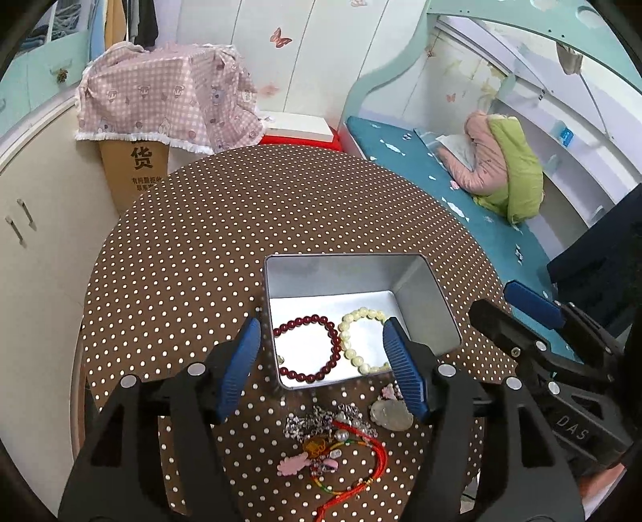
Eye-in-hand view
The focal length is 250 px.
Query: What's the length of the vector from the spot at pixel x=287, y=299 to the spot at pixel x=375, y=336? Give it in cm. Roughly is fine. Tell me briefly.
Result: roughly 9 centimetres
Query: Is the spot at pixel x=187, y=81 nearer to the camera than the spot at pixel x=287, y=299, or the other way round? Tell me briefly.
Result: The spot at pixel x=287, y=299, it seems.
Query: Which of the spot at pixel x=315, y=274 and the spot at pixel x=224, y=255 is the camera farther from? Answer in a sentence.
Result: The more distant is the spot at pixel x=224, y=255.
